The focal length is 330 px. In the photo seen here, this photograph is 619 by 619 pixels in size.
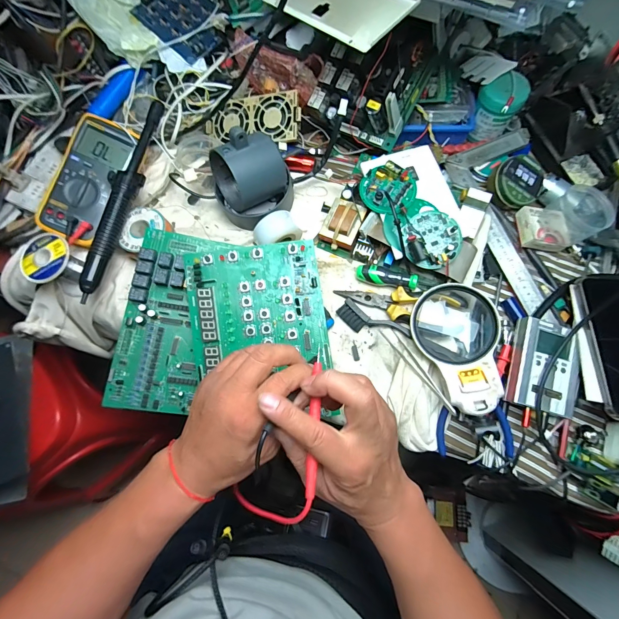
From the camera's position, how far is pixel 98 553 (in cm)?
26.4

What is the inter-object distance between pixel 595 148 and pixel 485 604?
567 mm

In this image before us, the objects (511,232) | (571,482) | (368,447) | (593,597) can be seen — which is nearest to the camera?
(368,447)

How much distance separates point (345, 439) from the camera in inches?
9.95

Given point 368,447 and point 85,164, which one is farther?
point 85,164

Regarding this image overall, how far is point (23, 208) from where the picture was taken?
1.650 ft

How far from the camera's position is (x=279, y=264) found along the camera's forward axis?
0.41 m

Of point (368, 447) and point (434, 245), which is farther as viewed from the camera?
point (434, 245)

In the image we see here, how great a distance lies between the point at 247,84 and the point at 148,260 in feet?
0.95

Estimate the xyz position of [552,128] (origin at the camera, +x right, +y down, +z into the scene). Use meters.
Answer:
(0.347, -0.259, 0.476)

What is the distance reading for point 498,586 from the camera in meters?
0.89

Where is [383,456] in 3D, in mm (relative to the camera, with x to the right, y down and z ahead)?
(59, 117, 267)

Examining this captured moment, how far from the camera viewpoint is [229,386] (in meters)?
0.27

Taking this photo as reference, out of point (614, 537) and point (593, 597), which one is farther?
point (593, 597)

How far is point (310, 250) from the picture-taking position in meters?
0.42

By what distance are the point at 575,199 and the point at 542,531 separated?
25.53 inches

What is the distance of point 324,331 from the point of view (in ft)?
1.34

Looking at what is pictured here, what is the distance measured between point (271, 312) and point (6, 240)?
16.14 inches

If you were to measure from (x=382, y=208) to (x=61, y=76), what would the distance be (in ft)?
1.72

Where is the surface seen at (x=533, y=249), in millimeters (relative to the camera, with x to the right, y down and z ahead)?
(303, -81, 450)

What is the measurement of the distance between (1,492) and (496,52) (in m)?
1.04

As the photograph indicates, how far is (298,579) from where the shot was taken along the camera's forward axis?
34.3cm

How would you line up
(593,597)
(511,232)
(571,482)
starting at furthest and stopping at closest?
1. (593,597)
2. (511,232)
3. (571,482)
